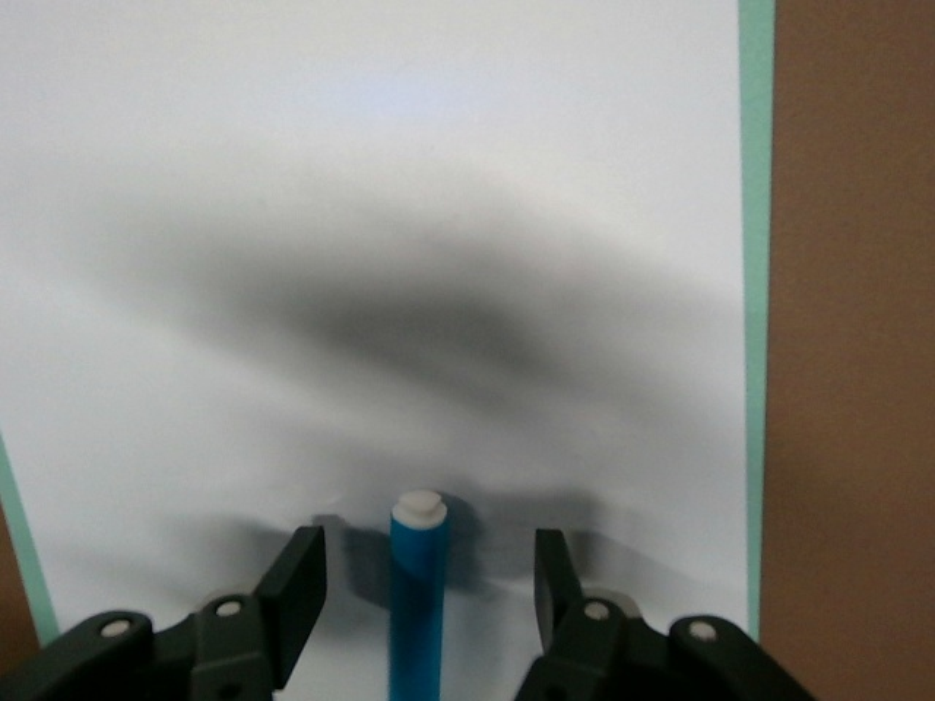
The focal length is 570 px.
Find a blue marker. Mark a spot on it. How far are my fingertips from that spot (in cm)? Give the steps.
Where the fingertips would meet: pixel (433, 558), depth ≈ 16.4 cm
Blue marker: pixel (417, 614), depth ≈ 15.9 cm
Forward = object depth - fingertip depth = 15.9 - 16.4 = -0.5 cm
Right of the fingertips ≈ -0.4 cm
Down from the fingertips ≈ 1.4 cm
Distance = √(forward² + right² + down²) = √((-0.5)² + (-0.4)² + 1.4²) = 1.5 cm
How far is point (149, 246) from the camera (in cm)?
14.7
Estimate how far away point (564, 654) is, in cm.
9.7
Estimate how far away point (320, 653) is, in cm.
17.2
